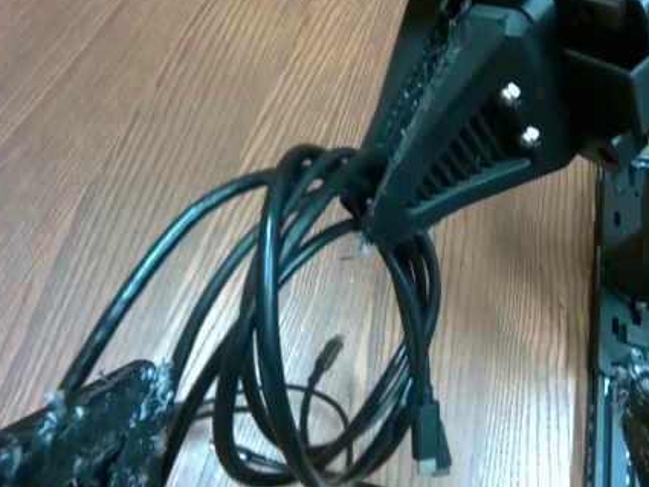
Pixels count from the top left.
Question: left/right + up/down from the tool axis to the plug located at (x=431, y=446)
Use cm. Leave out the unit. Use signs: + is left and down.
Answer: (-1.3, 9.0)

